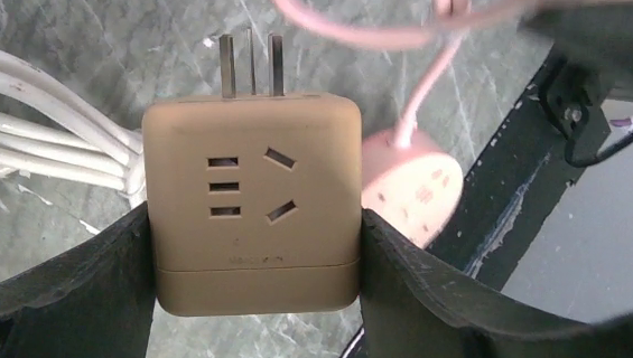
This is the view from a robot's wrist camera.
the point at (241, 337) or the point at (328, 198) farther away - The point at (241, 337).
the point at (324, 350) or the point at (352, 182) farther away - The point at (324, 350).
the point at (169, 182) or the point at (93, 278) farther away - The point at (169, 182).
range to the point at (261, 158) - 4.7 inches.
the point at (261, 158)–the point at (328, 198) distance - 0.8 inches.
